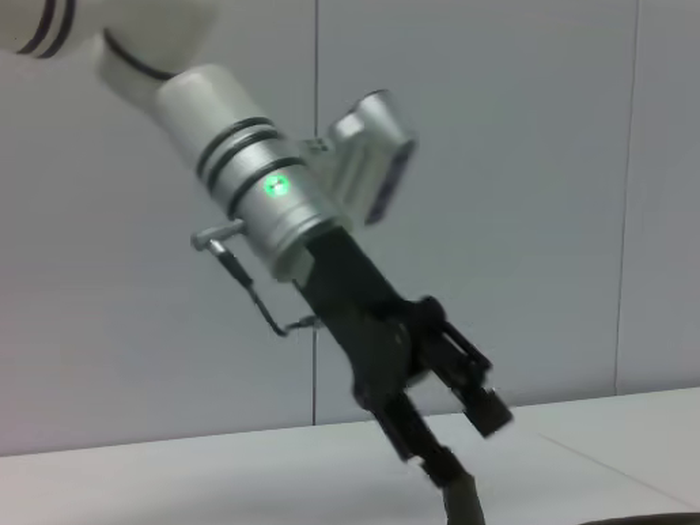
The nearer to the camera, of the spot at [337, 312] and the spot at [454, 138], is the spot at [337, 312].
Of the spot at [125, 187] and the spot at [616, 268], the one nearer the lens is the spot at [125, 187].
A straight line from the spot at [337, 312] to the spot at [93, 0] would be 23 centimeters long.
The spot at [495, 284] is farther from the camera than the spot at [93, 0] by 45 centimeters.
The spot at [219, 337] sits 82 centimeters from the camera.
